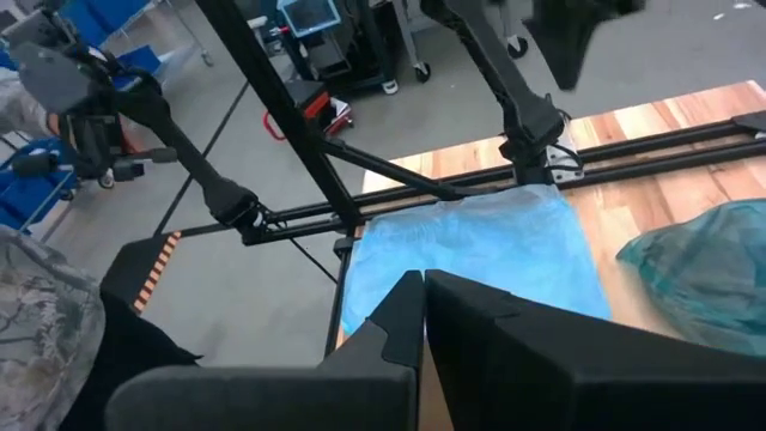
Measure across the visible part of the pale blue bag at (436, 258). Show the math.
Actual size ~ 40.4 cm
Edges: (351, 264), (589, 250)
Size in pixels = sqrt((589 - 351)**2 + (264 - 250)**2) = 238 px
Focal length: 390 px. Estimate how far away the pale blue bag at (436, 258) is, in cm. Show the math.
Depth = focal length * actual size / size in pixels = 390 * 40.4 / 238 = 66.2 cm
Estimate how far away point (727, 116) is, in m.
0.67
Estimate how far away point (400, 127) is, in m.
2.35
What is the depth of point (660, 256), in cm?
49.4
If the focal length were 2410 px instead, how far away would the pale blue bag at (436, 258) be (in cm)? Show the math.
Depth = focal length * actual size / size in pixels = 2410 * 40.4 / 238 = 409.1 cm
